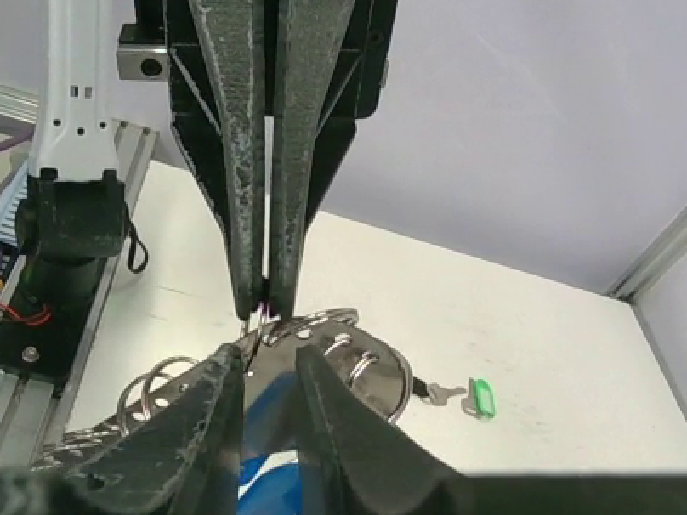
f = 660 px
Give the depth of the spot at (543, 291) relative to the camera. Roughly 92.5 centimeters from the viewpoint.
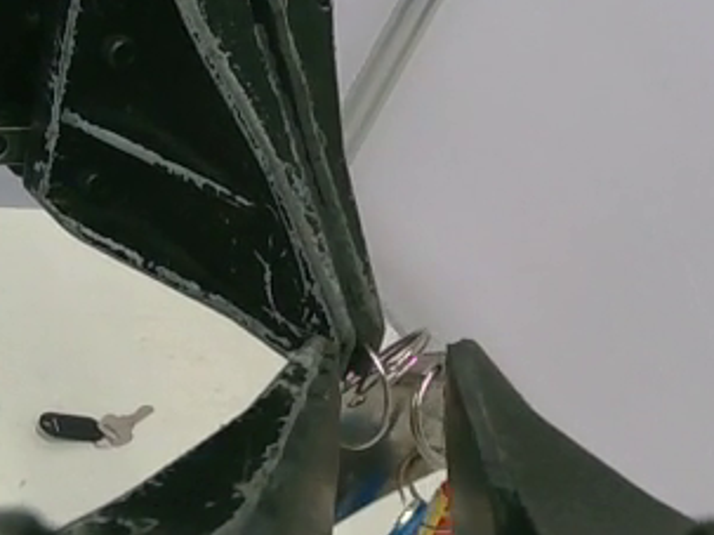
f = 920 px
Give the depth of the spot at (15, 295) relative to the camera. Roughly 72.9 centimeters from the viewpoint.
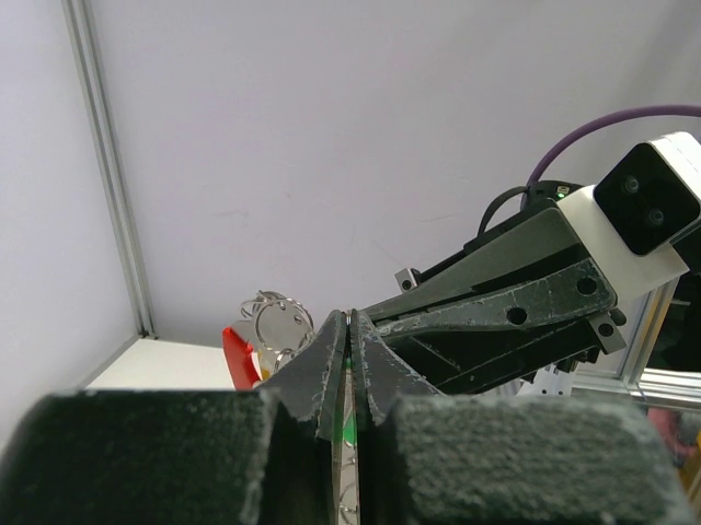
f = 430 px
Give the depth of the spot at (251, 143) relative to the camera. Roughly 75.2 centimeters from the viewpoint.
